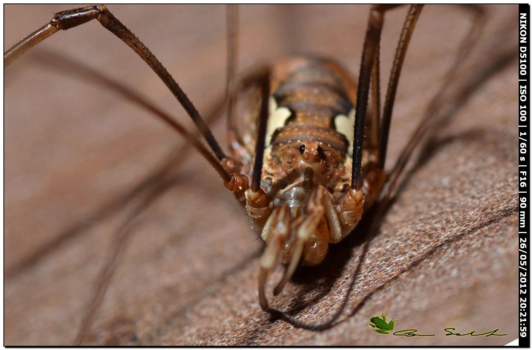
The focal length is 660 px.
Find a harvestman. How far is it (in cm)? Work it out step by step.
Location: (291, 139)
Endpoints: (14, 47), (397, 178)
Size in the image = sqrt((397 - 14)^2 + (178 - 47)^2) = 405 px
True size ≈ 1.6 cm
Depth = focal length * true size / size in the image = 660 * 1.6 / 405 = 2.6 cm
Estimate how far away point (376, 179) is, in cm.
2.7
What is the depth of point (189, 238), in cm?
3.2
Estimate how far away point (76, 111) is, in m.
0.039
